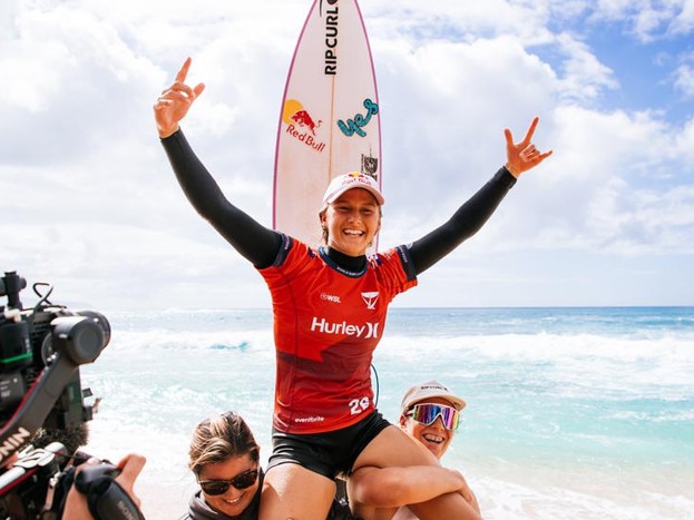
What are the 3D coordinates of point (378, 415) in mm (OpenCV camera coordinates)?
(139, 696, 2787)

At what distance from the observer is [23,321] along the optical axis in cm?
148

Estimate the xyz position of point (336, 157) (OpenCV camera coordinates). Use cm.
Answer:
(-7, -75, 455)

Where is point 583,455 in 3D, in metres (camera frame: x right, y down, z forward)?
(2.89, 2.40, 7.65)

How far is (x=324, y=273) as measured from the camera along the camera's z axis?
8.81 ft

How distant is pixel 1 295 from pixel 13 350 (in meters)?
0.17

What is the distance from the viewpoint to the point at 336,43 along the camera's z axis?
4.76 m

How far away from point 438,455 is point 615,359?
1788 cm

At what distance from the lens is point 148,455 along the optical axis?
6912 millimetres

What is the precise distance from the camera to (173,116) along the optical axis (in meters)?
2.30

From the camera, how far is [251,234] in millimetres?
2492

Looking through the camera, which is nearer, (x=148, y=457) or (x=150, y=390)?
(x=148, y=457)

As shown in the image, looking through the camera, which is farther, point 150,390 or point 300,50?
point 150,390

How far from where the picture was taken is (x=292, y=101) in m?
4.55

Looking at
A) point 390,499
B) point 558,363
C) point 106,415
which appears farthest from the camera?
point 558,363

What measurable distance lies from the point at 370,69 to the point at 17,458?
3.93m

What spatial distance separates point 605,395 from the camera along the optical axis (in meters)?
12.2

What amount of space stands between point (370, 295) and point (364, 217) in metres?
0.35

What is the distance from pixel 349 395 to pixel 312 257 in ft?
2.01

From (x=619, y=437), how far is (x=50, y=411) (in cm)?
875

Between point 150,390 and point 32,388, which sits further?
point 150,390

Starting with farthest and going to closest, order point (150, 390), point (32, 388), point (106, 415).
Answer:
point (150, 390)
point (106, 415)
point (32, 388)

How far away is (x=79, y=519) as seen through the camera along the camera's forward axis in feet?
4.90
